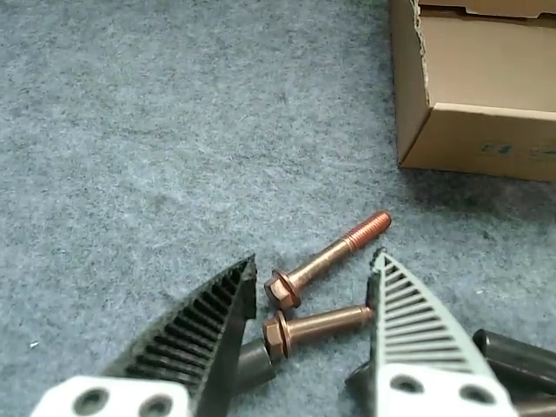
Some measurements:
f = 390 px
> distance from camera to point 512,385? Answer in centimeters. Round it.
17
> What's the depth of the box at 477,87 in this frame? Answer in centimeters. Round it.
25
> I need to know which of the dark sleeve at 513,356 and point 355,212 is farther from the camera.
point 355,212
> Could you estimate how far point 220,17 is from the camera? Answer in centimeters. Round it.
28
> depth check: point 411,317 vs point 346,365, which is farther
point 346,365
> What depth does the camera see point 77,404 at? Answer in centimeters. Round it.
7
> Point 512,385 from the box at 477,87, distance? Answer in centimeters. Round it.
17
